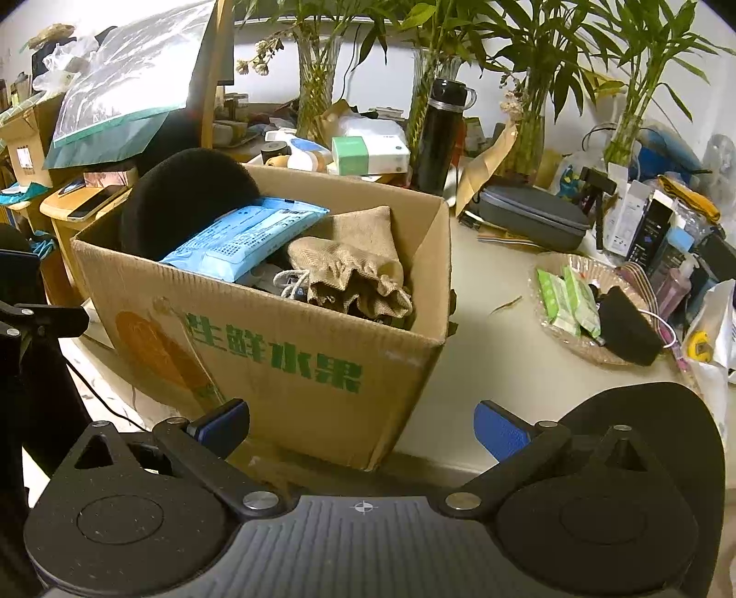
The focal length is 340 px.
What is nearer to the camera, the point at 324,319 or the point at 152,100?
the point at 324,319

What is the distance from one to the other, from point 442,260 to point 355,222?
99mm

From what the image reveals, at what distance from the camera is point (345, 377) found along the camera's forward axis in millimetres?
186

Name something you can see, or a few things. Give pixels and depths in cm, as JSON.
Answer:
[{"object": "woven basket", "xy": [593, 303], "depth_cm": 41.6}, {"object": "black foam block", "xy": [184, 193], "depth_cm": 23.4}, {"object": "black flask", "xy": [439, 138], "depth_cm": 53.5}, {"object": "blue wipes pack", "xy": [248, 239], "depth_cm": 22.2}, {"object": "burlap drawstring bag", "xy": [354, 267], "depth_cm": 21.0}]

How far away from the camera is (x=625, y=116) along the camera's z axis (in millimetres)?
514

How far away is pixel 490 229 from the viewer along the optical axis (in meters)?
0.59

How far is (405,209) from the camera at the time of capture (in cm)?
28.6

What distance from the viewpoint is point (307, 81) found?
63.9 cm

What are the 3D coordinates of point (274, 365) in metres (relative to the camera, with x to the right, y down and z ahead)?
(-0.052, 0.027, 0.195)

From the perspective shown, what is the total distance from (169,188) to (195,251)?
65mm

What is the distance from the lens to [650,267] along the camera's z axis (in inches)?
20.06

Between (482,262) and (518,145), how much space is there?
13.73 inches

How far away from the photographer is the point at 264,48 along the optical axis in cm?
44.5

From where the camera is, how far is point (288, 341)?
0.18 m

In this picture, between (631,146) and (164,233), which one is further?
(631,146)

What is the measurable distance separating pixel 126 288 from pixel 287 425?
0.488 ft

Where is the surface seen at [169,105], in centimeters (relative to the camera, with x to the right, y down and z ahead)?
(-44.3, -48.6, 58.0)

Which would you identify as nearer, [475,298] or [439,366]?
[439,366]
